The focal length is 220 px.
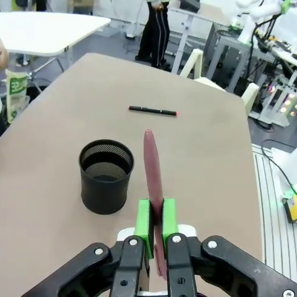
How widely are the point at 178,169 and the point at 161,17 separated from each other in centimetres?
227.7

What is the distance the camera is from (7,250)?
28.5 cm

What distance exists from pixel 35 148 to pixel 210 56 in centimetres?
263.0

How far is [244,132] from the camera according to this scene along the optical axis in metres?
0.623

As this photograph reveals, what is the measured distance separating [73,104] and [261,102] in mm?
2416

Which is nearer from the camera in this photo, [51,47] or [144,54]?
[51,47]

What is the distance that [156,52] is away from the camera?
2511mm

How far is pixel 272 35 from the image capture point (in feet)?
6.638

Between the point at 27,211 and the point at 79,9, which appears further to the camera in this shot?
the point at 79,9

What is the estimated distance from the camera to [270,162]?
75.8 centimetres

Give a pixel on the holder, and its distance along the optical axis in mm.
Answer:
(106, 175), 387 mm

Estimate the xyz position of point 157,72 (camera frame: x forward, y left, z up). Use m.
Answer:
(0.756, -0.030, 0.265)

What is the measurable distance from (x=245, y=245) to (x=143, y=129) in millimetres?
344

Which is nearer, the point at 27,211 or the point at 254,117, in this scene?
the point at 27,211

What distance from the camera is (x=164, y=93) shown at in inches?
26.36

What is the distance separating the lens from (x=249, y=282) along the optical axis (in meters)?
0.073

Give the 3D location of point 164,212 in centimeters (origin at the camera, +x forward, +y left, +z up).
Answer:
(13.0, -0.9, -3.8)

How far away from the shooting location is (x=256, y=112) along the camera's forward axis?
234.9cm
